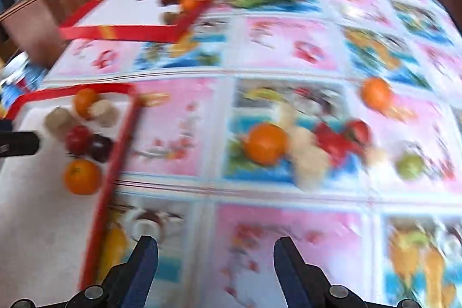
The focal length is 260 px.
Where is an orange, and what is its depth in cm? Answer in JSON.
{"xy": [264, 146], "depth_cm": 20.6}
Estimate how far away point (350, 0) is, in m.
0.358
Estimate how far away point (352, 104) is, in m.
0.246
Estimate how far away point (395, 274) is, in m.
0.165
